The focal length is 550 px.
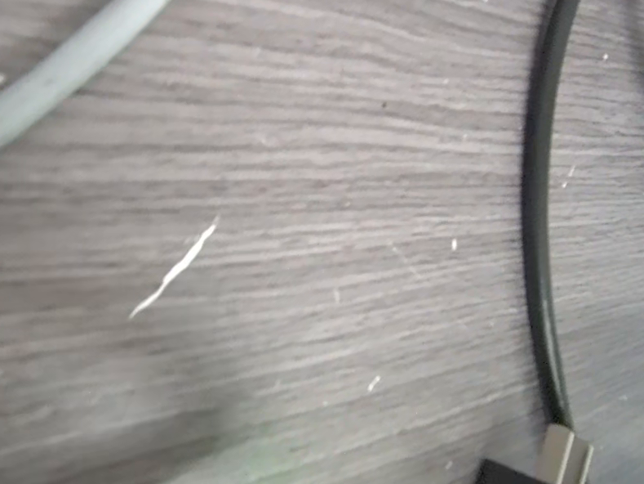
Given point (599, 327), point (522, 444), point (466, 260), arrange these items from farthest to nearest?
point (599, 327) > point (522, 444) > point (466, 260)

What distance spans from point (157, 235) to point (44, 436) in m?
0.04

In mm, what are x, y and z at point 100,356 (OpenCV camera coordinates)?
(-40, 19, 93)

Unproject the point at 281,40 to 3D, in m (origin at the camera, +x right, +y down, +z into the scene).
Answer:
(-0.010, -0.040, 0.116)

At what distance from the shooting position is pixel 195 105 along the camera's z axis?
103mm

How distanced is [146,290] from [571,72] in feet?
0.51

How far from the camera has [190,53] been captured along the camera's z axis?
0.10m

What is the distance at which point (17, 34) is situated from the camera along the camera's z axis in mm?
81

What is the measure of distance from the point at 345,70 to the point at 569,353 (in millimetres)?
125

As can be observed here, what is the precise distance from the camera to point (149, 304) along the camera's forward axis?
99 millimetres

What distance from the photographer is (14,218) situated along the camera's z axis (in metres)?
0.08

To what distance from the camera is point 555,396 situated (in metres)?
0.19

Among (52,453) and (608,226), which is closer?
(52,453)

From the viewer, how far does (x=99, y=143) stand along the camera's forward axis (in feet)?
0.30

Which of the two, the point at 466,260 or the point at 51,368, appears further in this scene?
the point at 466,260

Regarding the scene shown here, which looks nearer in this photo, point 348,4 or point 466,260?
point 348,4

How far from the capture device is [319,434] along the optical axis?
12.9cm

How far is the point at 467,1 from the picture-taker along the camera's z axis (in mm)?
157

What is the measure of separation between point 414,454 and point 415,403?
1.3 centimetres

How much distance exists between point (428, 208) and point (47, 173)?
9.7cm

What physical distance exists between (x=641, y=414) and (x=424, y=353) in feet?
0.42

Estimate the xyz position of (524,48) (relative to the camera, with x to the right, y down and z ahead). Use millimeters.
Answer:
(55, -52, 175)

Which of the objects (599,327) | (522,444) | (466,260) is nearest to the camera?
(466,260)
